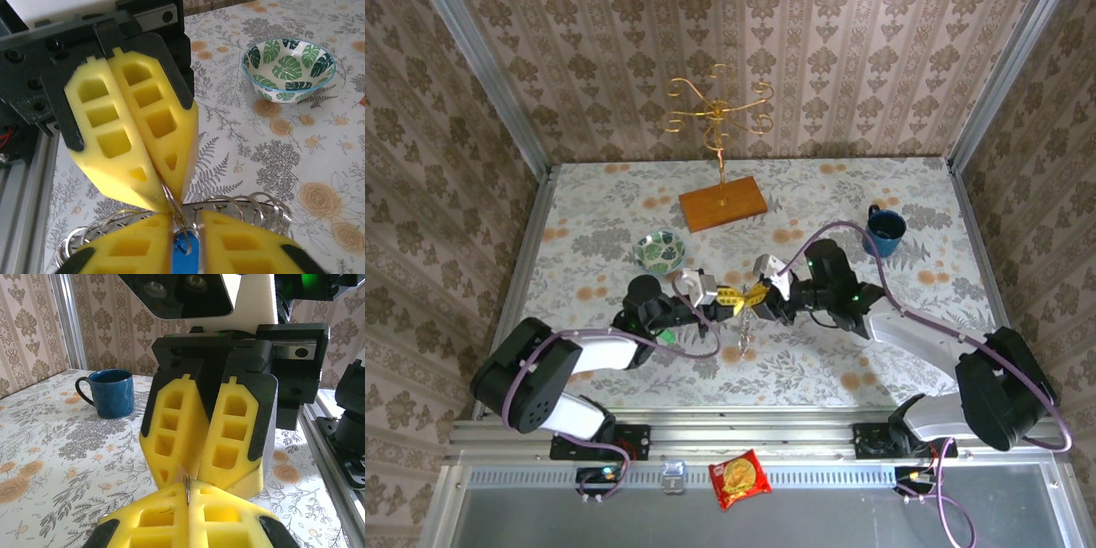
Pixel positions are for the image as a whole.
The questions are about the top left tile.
Only counting the approach direction, the leaf-patterned bowl near x=288, y=64 is forward of the fingertip plane by 29.8 centimeters.
To center the leaf-patterned bowl near x=288, y=64 on the tool axis, the gripper moves 16.7 centimeters right and 2.7 centimeters up.
